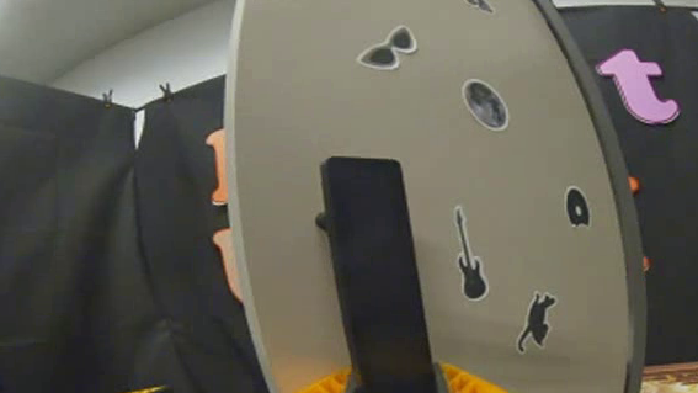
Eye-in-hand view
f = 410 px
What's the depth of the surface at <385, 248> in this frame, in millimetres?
Approx. 129 millimetres
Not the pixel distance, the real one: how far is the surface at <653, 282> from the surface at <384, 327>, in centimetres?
Approx. 93.0 centimetres
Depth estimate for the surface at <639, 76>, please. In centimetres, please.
Approx. 79.0 centimetres
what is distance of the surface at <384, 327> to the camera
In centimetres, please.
Approx. 11.9 centimetres
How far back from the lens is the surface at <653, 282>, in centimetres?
Approx. 69.8 centimetres
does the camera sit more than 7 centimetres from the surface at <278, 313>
Yes
